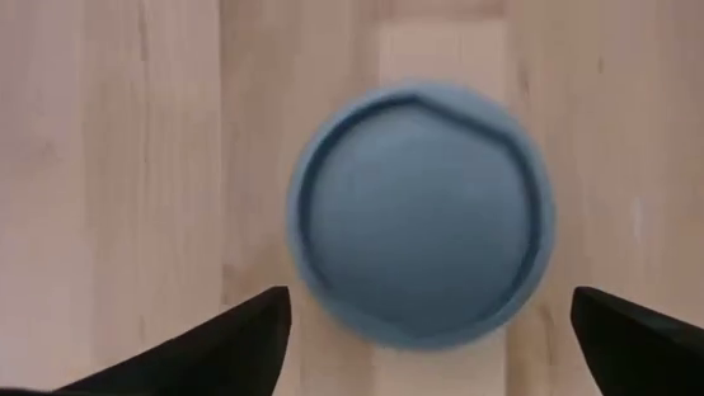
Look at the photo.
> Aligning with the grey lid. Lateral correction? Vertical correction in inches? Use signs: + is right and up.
0, 1
